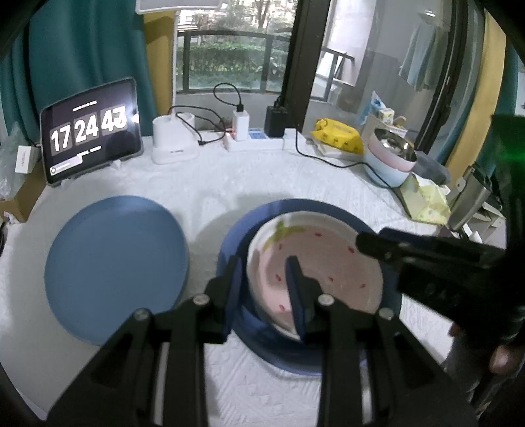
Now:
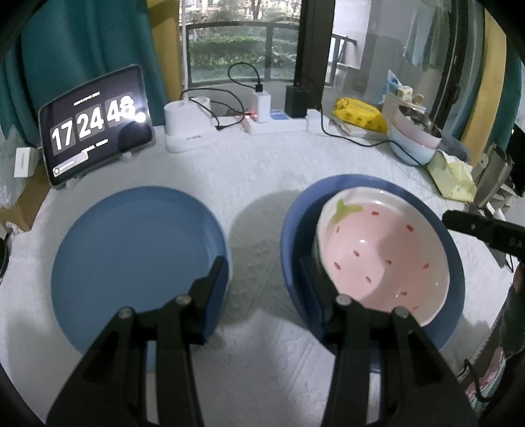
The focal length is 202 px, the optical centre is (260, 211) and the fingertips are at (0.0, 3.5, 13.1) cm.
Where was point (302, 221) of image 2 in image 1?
[243, 239]
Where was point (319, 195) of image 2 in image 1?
[264, 217]
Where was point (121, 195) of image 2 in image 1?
[107, 201]
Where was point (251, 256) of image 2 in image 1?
[209, 263]
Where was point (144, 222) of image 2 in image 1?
[125, 227]
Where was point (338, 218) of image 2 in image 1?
[279, 238]
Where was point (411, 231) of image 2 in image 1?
[352, 253]
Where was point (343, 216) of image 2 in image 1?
[285, 236]
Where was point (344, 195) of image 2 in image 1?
[285, 218]
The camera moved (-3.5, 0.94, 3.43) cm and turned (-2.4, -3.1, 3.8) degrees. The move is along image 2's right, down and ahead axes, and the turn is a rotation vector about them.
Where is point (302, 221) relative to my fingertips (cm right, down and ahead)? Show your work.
Match in image 1: (243, 239)
Lens distortion: small
Without the rotation = (243, 239) rotated by (2.4, 3.1, -3.8) degrees = (256, 231)
Shift in x = 256 - 302 = -46 px
Pixels from centre = 256 - 260 = -4 px
Depth = (focal length × move right - pixels from centre × move ahead) / shift = (202 × (-3.5) - (-4) × 3.43) / (-46) = (-707 - (-13.72)) / (-46) = -693.28 / (-46) = 15.1 cm
Right of the camera = (x - centre x) × depth / focal length = (302 - 260) × 15.1 / 202 = 3.1 cm
Down from the camera = (y - centre y) × depth / focal length = (221 - 211) × 15.1 / 202 = 0.7 cm
From the fingertips = (right, down, depth) - fingertips = (3.1, 0.7, 15.1) - (0.0, 3.5, 13.1) = (3.1, -2.8, 2.0) cm
Would the fingertips close on that exact spot? no
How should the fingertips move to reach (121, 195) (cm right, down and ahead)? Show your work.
Match in image 1: (107, 201)
Lens distortion: too large to triangulate
Estimated depth ≈ 19.7 cm
Right of the camera ≈ -16.5 cm
Down from the camera ≈ -2.0 cm
From the fingertips = (right, down, depth) - fingertips = (-16.5, -2.0, 19.7) - (0.0, 3.5, 13.1) = (-16.5, -5.5, 6.6) cm
Would the fingertips close on that exact spot? no
